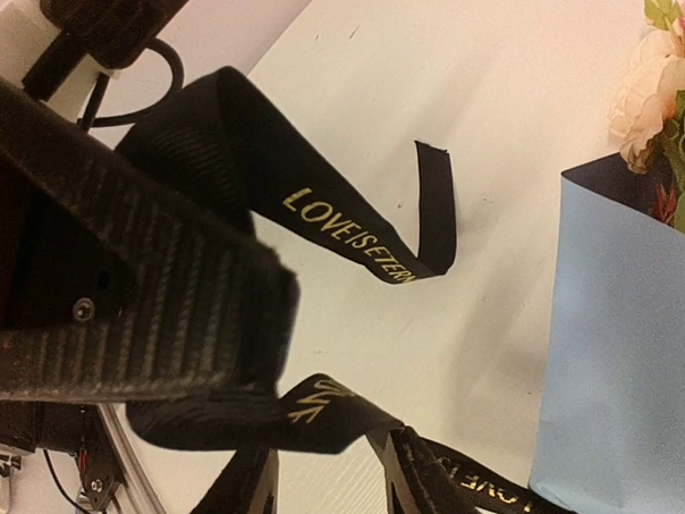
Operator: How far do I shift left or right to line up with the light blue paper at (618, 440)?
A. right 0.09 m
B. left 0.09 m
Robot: A
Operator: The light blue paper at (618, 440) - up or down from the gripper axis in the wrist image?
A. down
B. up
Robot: A
